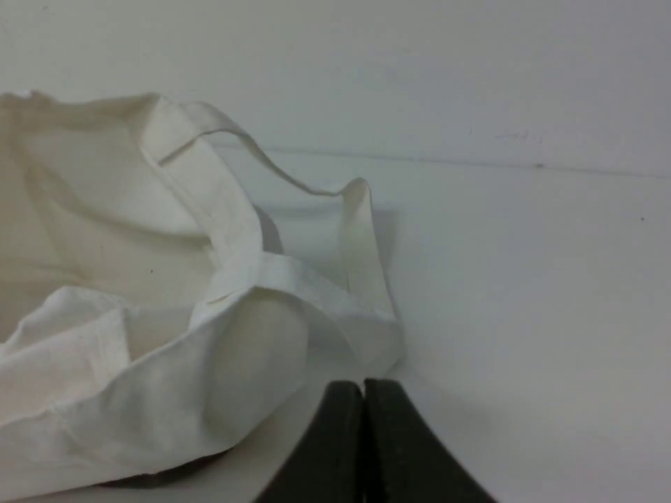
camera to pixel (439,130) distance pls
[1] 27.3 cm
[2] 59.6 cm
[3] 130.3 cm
2
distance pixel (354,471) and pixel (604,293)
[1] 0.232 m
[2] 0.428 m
2
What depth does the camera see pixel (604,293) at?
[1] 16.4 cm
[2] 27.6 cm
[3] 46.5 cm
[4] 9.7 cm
3
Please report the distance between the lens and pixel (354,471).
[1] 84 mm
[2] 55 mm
1
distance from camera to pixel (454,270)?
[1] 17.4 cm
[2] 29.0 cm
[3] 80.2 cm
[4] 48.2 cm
4
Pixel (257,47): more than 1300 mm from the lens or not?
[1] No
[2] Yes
1
